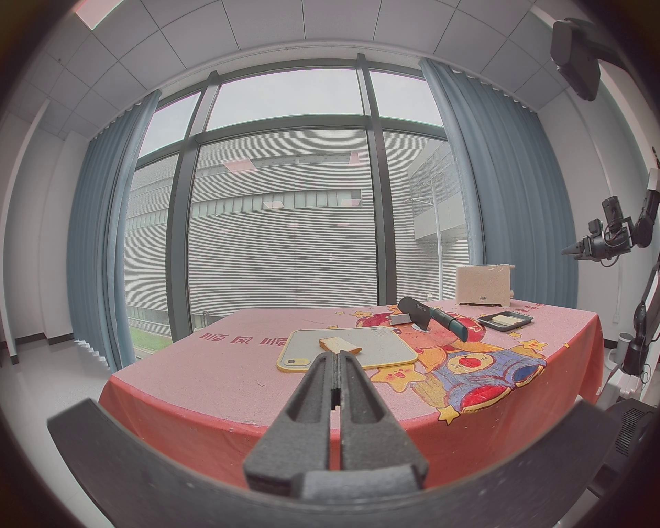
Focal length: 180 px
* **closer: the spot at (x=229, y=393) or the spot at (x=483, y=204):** The spot at (x=229, y=393).
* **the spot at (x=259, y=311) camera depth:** 28 inches.
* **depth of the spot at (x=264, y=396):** 8 inches.
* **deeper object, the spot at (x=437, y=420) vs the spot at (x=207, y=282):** The spot at (x=207, y=282).
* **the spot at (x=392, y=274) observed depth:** 41 inches.
